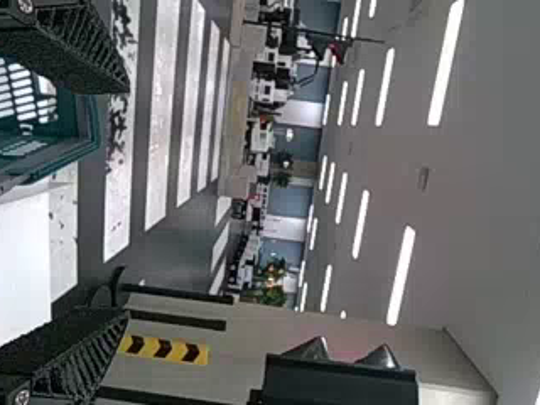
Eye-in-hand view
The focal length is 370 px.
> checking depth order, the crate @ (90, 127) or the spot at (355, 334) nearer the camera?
crate @ (90, 127)
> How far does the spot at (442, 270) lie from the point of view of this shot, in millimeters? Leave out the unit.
3340
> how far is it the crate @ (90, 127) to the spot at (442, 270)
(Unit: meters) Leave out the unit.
3.496
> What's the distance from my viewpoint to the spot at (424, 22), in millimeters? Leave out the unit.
4748
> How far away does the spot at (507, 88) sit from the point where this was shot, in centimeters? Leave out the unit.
272.7
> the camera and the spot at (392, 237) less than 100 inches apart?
No.
